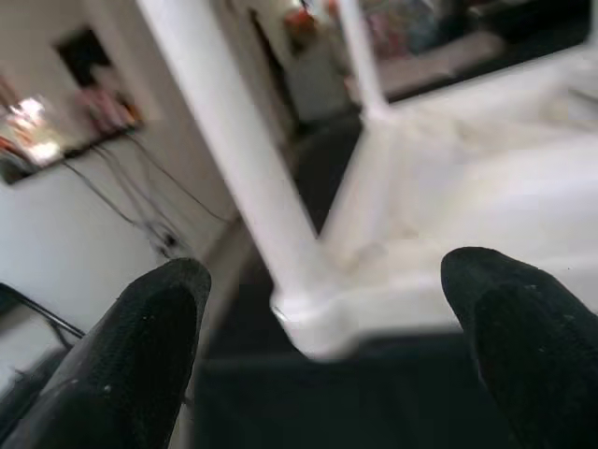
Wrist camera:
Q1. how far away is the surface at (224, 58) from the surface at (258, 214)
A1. 8.1 cm.

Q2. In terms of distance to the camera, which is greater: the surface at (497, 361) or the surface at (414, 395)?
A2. The surface at (414, 395).

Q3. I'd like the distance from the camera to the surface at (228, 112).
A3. 18.9 cm.

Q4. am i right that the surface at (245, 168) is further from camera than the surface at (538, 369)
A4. Yes.

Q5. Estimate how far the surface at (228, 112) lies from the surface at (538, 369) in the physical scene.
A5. 16.7 cm.

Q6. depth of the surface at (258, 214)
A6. 21.2 cm.

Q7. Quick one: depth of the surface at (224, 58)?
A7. 18.0 cm.

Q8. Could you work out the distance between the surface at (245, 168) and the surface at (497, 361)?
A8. 15.3 cm.

